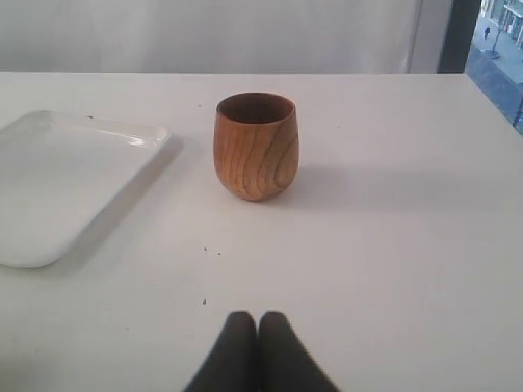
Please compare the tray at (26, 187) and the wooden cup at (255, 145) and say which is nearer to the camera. The wooden cup, it seems.
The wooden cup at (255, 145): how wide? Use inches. That'd be about 2.8 inches.
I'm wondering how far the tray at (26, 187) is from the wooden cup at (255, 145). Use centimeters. 21.9 centimeters or so.
